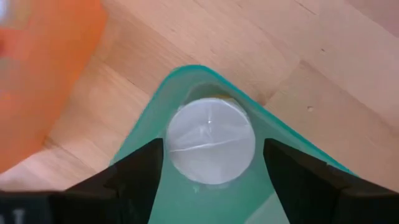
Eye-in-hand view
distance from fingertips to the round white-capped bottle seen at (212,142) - 1.0 cm
